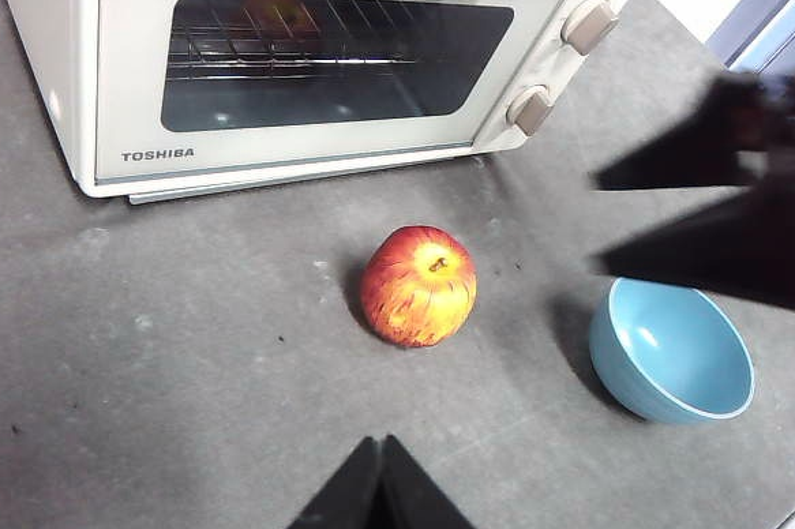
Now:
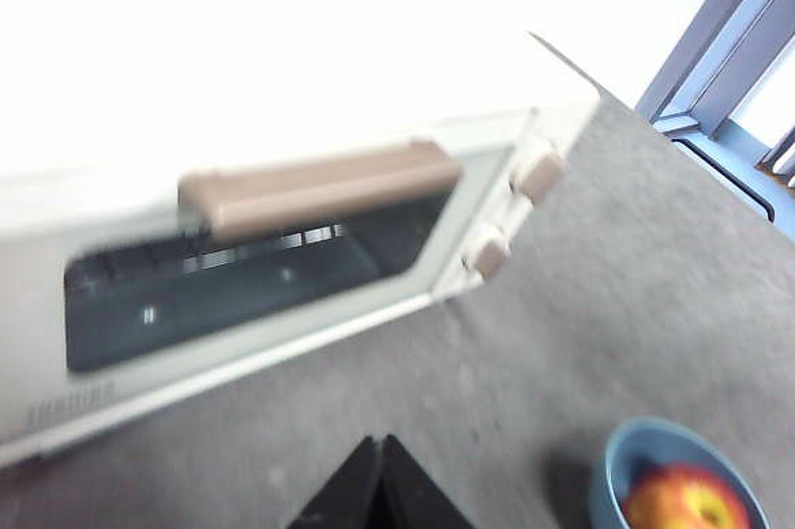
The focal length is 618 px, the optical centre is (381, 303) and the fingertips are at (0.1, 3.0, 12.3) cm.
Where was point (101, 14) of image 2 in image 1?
out of view
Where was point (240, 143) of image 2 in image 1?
out of view
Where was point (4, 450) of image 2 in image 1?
[101, 187]
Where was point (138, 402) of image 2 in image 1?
[210, 177]
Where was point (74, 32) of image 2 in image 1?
out of view
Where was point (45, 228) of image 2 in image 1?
out of view
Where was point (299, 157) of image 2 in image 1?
out of view
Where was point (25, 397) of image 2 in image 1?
[124, 140]
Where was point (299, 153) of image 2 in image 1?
out of view
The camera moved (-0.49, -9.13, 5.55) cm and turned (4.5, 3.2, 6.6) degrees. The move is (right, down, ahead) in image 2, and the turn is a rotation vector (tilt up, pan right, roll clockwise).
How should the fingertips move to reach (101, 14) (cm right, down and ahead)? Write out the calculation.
Same point in image 1: out of view, so can't triangulate
Depth by eye ~ 26.2 cm
Right of the camera = (x - centre x) * depth / focal length = (101 - 381) * 26.2 / 618 = -11.9 cm
Down from the camera = (y - centre y) * depth / focal length = (14 - 303) * 26.2 / 618 = -12.3 cm
Offset = (right, down, depth) - fingertips = (-11.9, -12.3, 26.2) - (0.1, 3.0, 12.3) = (-12.0, -15.3, 13.9) cm
Between the fingers? no
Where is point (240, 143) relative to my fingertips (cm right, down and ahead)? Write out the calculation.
Same point in image 1: out of view, so can't triangulate
Depth by eye ~ 24.0 cm
Right of the camera = (x - centre x) * depth / focal length = (240 - 381) * 24.0 / 618 = -5.5 cm
Down from the camera = (y - centre y) * depth / focal length = (143 - 303) * 24.0 / 618 = -6.2 cm
Offset = (right, down, depth) - fingertips = (-5.5, -6.2, 24.0) - (0.1, 3.0, 12.3) = (-5.6, -9.2, 11.7) cm
Between the fingers? no
